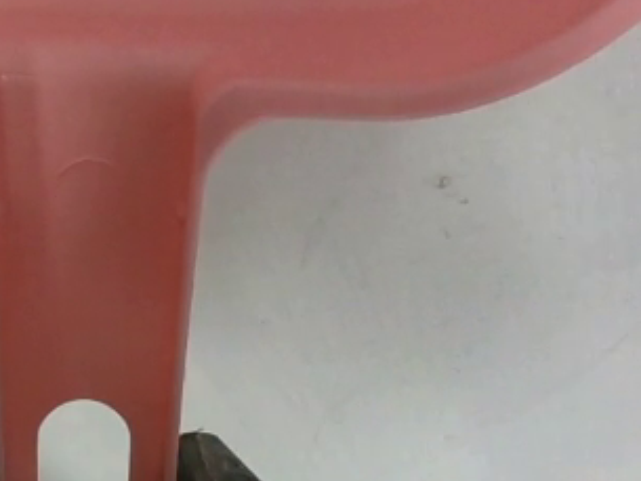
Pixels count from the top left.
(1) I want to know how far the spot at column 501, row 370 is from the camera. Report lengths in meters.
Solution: Around 0.239 meters.
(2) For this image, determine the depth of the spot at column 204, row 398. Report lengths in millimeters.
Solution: About 234 millimeters.
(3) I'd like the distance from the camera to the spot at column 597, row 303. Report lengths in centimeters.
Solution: Around 22.5 centimeters.
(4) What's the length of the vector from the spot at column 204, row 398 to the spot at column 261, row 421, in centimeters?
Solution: About 1.8 centimeters apart.
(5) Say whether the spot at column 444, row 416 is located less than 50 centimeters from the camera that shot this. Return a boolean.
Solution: true
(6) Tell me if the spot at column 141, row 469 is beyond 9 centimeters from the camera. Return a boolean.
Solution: true
